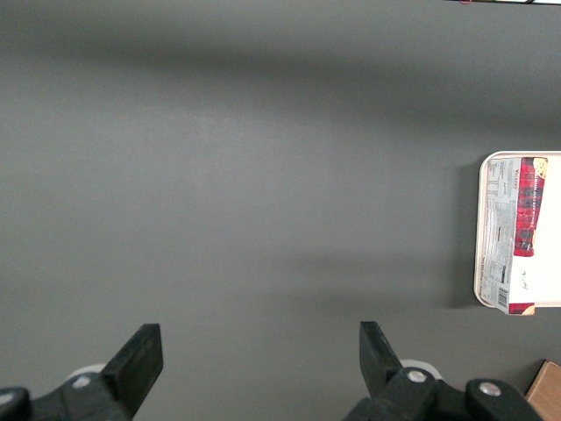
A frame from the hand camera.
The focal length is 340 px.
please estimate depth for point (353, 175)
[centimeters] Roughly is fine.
It's about 57cm away.
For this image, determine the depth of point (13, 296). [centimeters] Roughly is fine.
About 58cm from the camera.
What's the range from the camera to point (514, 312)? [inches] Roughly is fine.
Approximately 20in.
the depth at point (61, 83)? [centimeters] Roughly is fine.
About 54cm from the camera.
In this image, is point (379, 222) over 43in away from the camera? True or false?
False
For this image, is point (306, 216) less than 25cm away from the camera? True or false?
False
